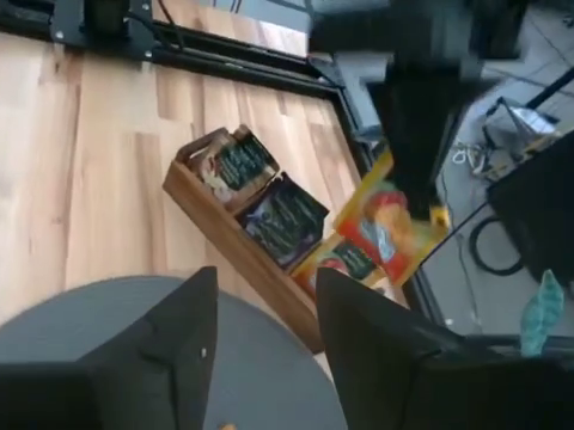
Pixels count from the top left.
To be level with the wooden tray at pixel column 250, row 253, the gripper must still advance 24.9 centimetres.
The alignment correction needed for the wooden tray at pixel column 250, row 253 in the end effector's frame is 0.4 centimetres to the right and 11.2 centimetres down.
